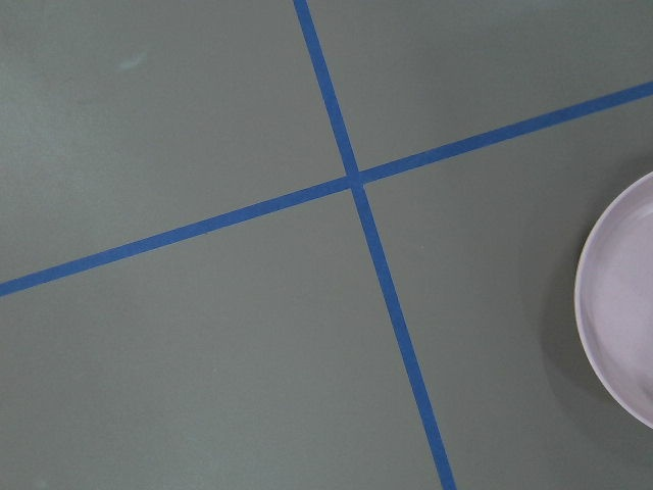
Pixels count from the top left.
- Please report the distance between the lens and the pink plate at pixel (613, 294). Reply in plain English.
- Along the camera's viewing axis, the pink plate at pixel (613, 294) is 13.6 inches out.
